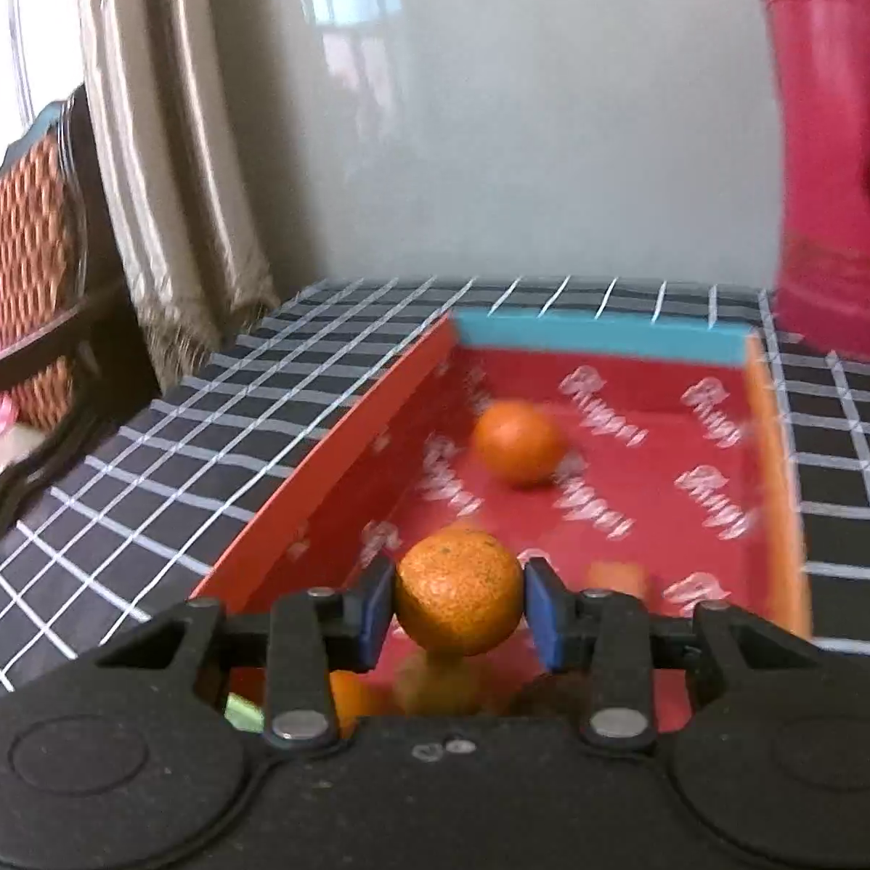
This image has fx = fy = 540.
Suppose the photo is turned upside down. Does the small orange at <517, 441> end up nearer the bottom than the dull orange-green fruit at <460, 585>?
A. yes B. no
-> A
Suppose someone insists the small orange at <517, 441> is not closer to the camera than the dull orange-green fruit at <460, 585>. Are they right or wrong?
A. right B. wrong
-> A
